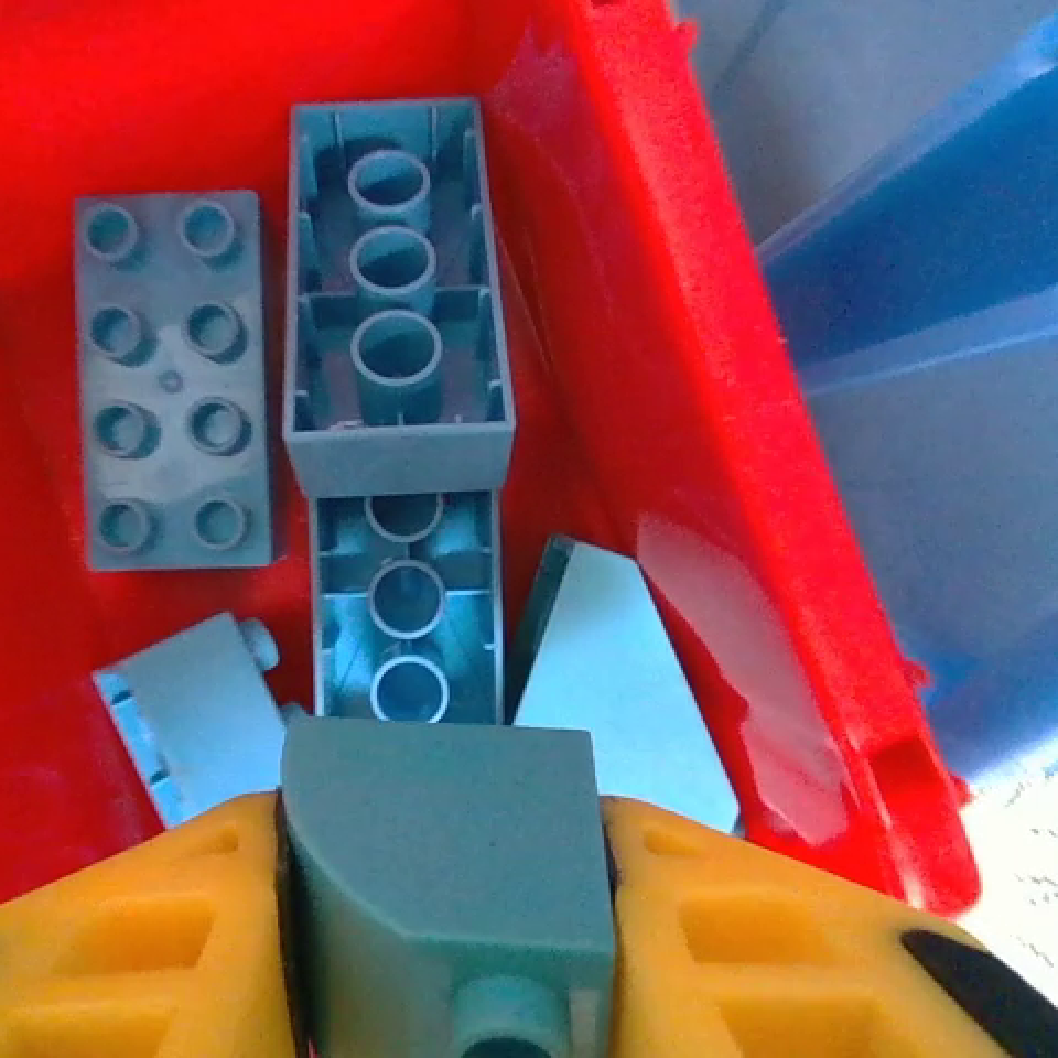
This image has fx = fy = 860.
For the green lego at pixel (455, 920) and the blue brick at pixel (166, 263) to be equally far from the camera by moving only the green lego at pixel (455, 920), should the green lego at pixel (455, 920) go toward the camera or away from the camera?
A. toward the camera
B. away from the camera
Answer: B
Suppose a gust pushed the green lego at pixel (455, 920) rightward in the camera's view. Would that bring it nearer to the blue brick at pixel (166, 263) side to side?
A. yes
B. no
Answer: B
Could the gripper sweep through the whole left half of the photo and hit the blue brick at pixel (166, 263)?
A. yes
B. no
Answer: A
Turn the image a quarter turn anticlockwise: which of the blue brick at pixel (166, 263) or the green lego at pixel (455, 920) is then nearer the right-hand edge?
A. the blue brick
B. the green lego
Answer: B
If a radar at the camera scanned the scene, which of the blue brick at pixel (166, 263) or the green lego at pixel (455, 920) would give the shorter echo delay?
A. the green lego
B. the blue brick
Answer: A
